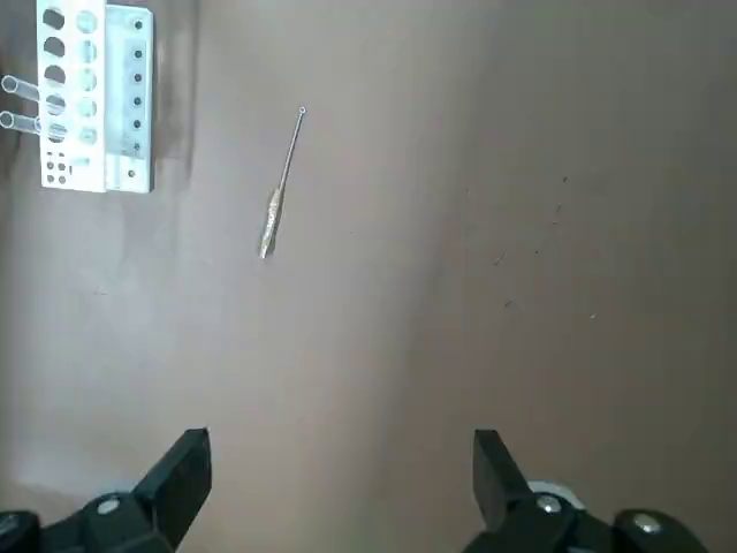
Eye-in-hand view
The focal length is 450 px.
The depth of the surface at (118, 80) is 20.9 in.
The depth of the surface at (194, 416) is 24.7 in.
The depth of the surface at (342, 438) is 24.6 in.
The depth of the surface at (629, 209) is 21.9 in.
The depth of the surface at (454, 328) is 23.3 in.
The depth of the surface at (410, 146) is 21.9 in.
